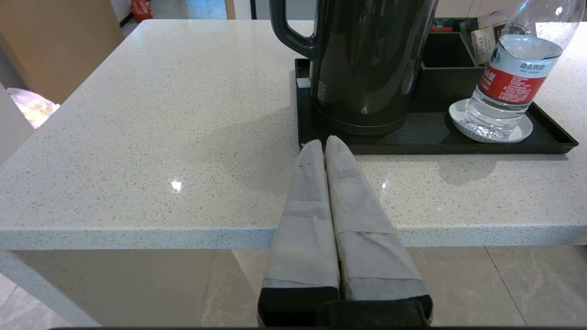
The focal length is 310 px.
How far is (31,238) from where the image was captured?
1.044 feet

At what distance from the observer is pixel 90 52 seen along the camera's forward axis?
7.178 ft

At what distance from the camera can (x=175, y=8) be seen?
3003 mm

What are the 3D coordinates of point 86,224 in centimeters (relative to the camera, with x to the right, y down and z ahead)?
(-21.2, 6.1, 31.8)

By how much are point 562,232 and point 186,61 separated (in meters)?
0.609

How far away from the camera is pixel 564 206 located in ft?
1.119

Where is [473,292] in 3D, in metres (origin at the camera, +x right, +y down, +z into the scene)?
(0.635, 0.450, 1.091)

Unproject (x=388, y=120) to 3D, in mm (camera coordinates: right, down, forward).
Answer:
(124, -59, 412)

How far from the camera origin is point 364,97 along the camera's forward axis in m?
0.383

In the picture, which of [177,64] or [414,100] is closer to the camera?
[414,100]

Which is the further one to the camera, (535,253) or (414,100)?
(535,253)

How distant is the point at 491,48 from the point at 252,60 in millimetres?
395

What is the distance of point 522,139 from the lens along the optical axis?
0.401m

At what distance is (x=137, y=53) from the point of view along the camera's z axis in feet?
1.964

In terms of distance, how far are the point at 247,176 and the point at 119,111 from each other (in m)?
0.237

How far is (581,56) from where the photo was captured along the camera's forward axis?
0.606 m

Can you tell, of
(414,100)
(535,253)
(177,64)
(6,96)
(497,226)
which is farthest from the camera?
(6,96)

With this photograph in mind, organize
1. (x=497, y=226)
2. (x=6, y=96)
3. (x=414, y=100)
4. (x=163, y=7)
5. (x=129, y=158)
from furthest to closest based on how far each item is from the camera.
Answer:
(x=163, y=7) → (x=6, y=96) → (x=414, y=100) → (x=129, y=158) → (x=497, y=226)

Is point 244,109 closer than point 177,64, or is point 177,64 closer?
point 244,109

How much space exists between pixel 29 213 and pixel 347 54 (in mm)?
383

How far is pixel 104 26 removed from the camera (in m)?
2.330

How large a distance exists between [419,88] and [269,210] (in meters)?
0.292

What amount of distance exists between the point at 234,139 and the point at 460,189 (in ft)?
0.928
